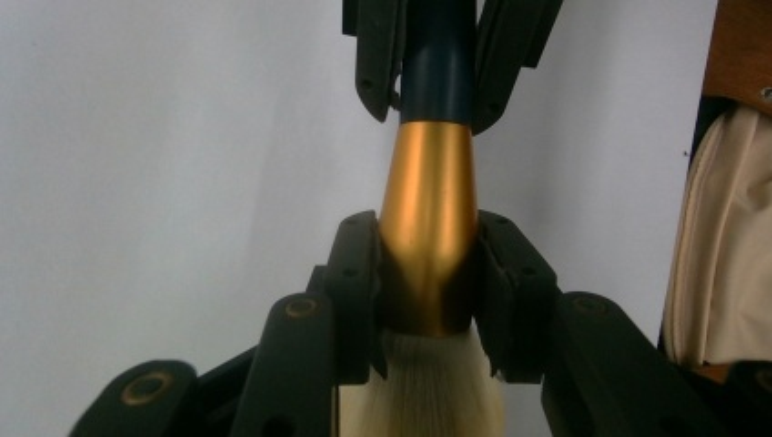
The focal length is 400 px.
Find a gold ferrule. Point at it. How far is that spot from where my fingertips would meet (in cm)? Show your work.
Where the fingertips would meet: pixel (420, 245), depth ≈ 11.4 cm
Gold ferrule: pixel (426, 223), depth ≈ 7.5 cm
Forward = object depth - fingertip depth = 7.5 - 11.4 = -3.9 cm
Right of the fingertips ≈ -0.2 cm
Down from the fingertips ≈ -0.7 cm
Straight-line distance = sqrt(forward^2 + right^2 + down^2) = sqrt((-3.9)^2 + (-0.2)^2 + (-0.7)^2) = 4.0 cm
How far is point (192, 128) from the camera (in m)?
0.153
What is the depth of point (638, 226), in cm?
16.8
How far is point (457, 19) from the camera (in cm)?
7.9
